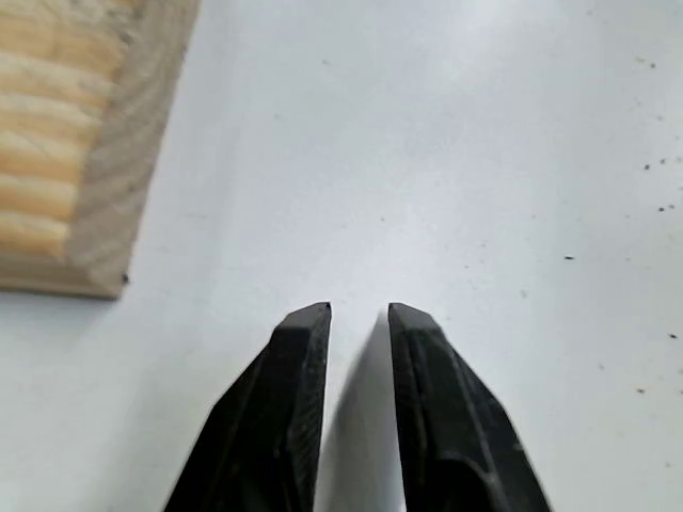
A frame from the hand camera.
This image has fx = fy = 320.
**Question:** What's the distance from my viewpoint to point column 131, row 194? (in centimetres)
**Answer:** 10.1 centimetres

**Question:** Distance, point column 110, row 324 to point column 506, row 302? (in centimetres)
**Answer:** 12.8 centimetres

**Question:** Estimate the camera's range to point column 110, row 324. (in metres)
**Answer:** 0.099 metres

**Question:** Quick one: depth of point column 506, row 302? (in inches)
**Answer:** 4.5 inches

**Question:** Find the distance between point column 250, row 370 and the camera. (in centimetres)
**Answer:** 6.7 centimetres

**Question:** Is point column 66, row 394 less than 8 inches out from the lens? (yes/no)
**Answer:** yes

